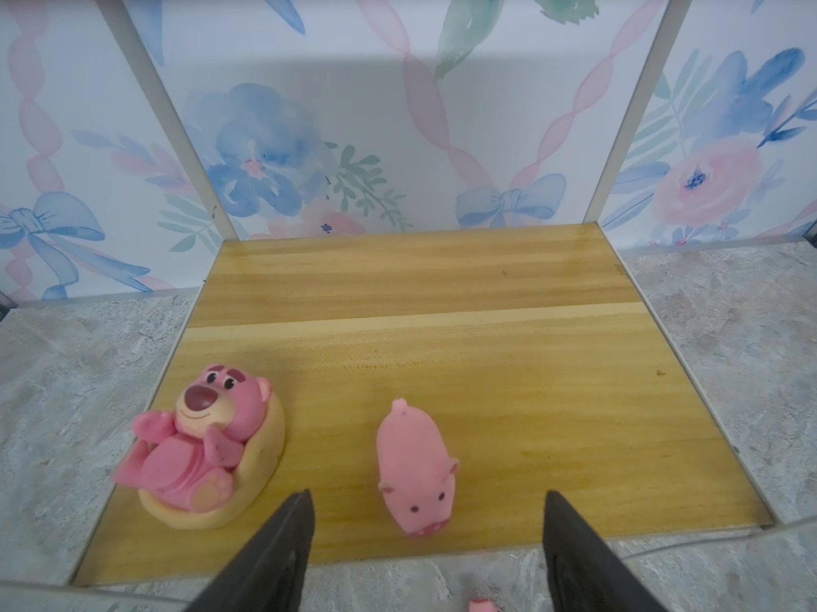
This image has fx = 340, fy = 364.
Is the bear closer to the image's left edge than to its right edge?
yes
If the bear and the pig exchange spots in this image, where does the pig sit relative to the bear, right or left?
left
